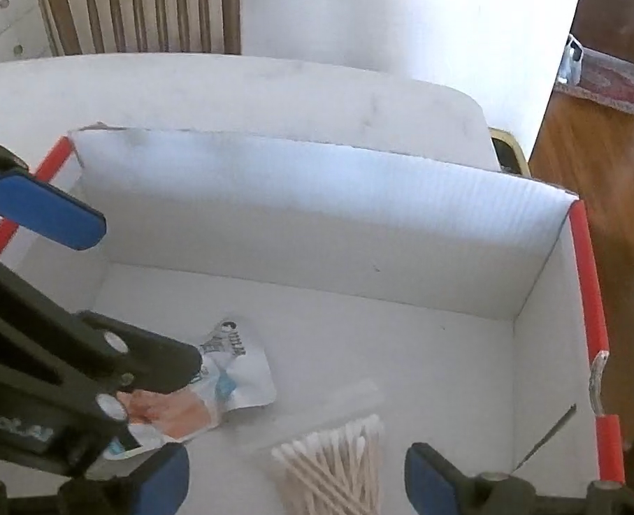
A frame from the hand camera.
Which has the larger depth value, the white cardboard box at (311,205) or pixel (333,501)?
The white cardboard box at (311,205)
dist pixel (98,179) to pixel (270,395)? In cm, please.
14.9 cm
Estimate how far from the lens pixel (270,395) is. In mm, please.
252 mm
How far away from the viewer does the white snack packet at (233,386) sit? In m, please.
0.250 m
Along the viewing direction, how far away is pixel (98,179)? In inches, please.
10.5 in
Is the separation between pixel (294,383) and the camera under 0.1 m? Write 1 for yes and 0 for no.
0
